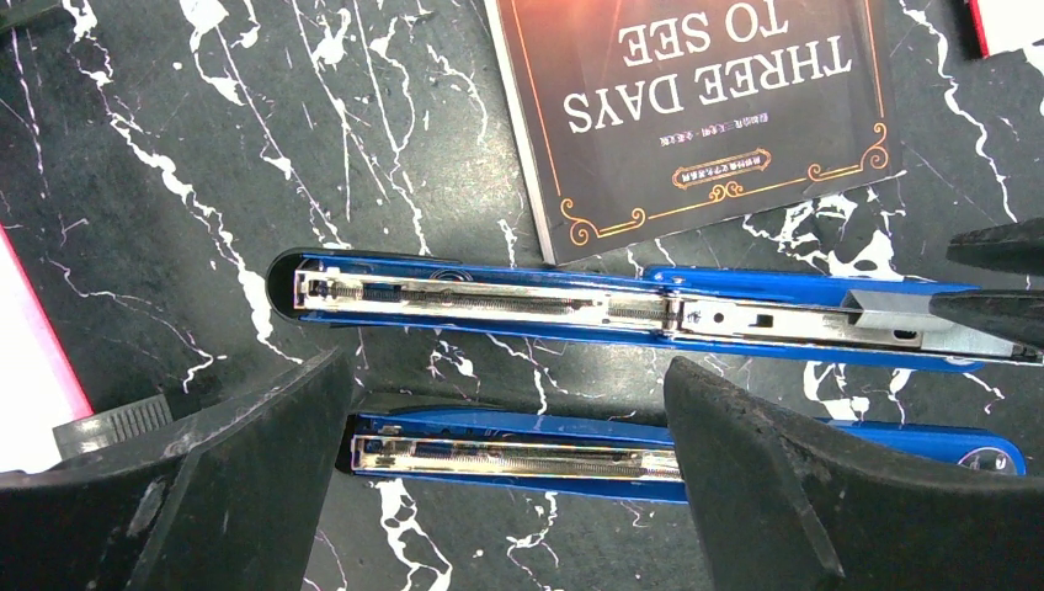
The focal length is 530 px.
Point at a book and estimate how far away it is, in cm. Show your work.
Position in the image: (701, 110)
Opposite edges: (515, 134), (888, 51)
Size in pixels = √((888 − 515)² + (134 − 51)²) = 382 px
Real size ≈ 14.4 cm
Depth = focal length × real size / size in pixels = 530 × 14.4 / 382 = 20.0 cm
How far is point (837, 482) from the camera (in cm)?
7.0
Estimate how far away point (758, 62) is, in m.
0.194
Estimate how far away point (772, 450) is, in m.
0.087
